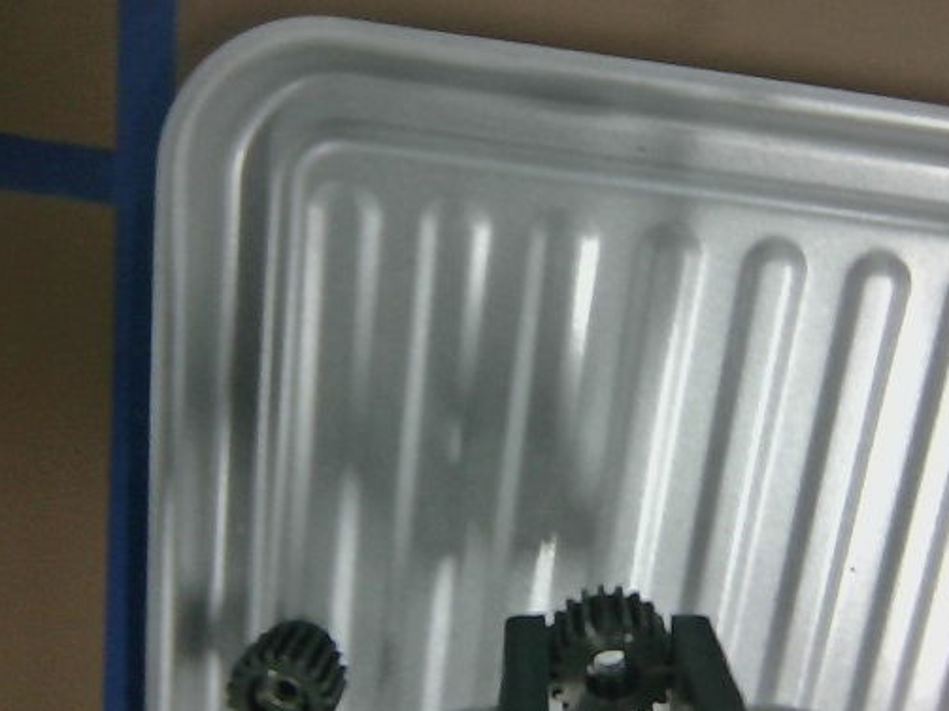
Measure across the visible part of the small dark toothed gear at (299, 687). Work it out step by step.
Actual size ~ 2.0 cm
Opposite edges: (240, 658), (334, 705)
Apparent size = sqrt((334 - 240)**2 + (705 - 658)**2) = 105 px
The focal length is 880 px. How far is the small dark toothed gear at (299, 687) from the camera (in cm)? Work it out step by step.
Distance = focal length * actual size / apparent size = 880 * 2.0 / 105 = 16.8 cm
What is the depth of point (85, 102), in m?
0.158
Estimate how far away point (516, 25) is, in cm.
15.7
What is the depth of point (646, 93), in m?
0.156
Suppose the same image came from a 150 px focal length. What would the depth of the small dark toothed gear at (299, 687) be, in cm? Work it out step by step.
Distance = focal length * actual size / apparent size = 150 * 2.0 / 105 = 2.9 cm
